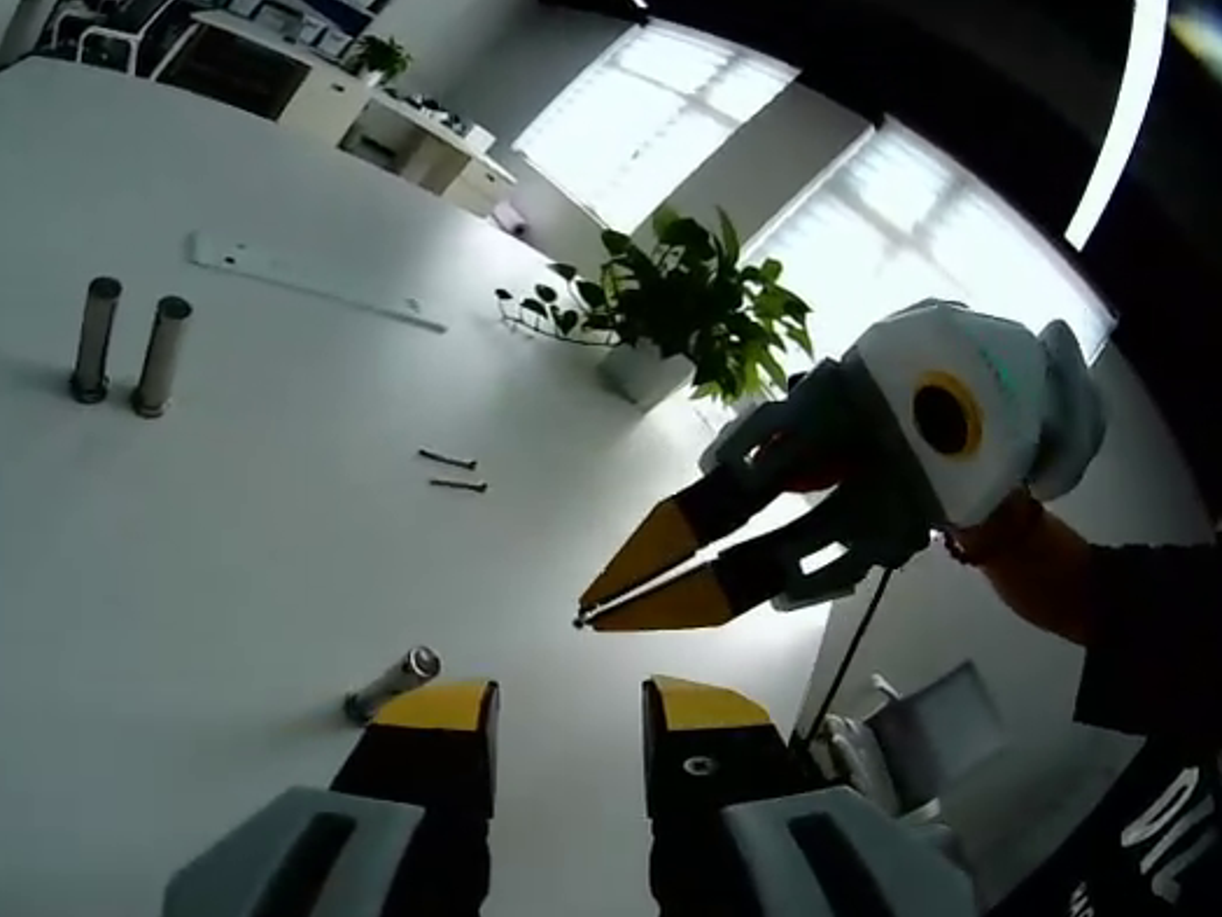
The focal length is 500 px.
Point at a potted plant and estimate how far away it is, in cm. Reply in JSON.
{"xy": [374, 59], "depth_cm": 216.3}
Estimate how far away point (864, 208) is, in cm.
207.0
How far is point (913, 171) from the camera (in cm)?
188.2
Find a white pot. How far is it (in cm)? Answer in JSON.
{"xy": [633, 369], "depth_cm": 82.6}
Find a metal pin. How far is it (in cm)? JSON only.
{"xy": [150, 397], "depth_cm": 19.2}
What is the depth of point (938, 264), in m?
1.842
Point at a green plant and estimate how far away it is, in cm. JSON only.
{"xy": [679, 295], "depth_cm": 73.9}
